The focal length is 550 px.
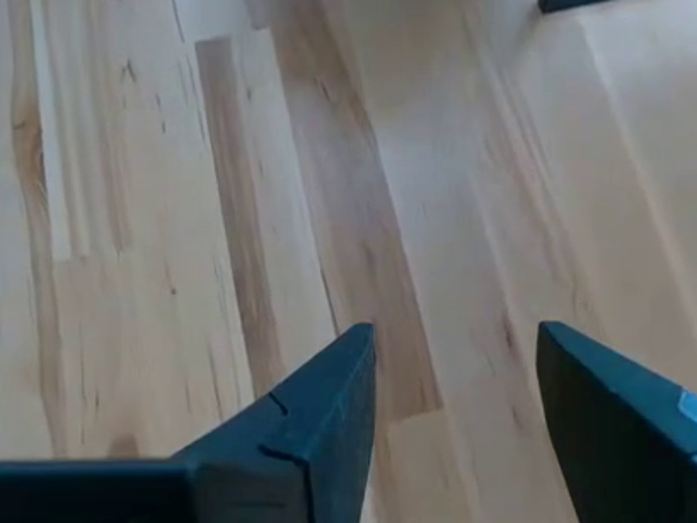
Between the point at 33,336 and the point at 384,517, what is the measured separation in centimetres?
19.2

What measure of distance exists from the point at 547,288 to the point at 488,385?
0.191 feet

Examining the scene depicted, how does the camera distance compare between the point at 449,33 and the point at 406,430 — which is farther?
the point at 449,33

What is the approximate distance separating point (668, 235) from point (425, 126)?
0.143 m

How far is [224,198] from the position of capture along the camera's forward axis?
0.299 metres

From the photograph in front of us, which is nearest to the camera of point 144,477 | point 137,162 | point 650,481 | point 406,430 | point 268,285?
point 144,477

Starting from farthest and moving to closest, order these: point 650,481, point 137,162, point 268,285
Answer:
point 137,162, point 268,285, point 650,481

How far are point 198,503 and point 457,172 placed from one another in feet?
0.892

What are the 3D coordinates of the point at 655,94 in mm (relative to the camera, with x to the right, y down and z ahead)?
(174, -95, 293)

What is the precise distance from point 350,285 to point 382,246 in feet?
0.086

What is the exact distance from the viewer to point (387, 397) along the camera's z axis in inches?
10.57

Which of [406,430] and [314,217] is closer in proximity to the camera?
[406,430]

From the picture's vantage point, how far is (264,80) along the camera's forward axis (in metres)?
0.314

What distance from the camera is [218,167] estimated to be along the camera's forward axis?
0.996 feet

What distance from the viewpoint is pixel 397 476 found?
26.0cm

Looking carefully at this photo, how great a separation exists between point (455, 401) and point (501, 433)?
1.05 inches

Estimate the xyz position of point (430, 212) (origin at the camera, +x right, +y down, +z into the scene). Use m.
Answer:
(0.044, -0.026, 0.288)

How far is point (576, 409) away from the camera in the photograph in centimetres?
8.3

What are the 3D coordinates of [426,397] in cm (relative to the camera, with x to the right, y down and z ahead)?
(3.9, 6.6, 26.7)

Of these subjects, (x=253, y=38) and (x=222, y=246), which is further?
(x=253, y=38)

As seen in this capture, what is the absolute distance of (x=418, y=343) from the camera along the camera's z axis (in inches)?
10.75

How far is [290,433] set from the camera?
0.065 m

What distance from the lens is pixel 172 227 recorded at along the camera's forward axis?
0.298m
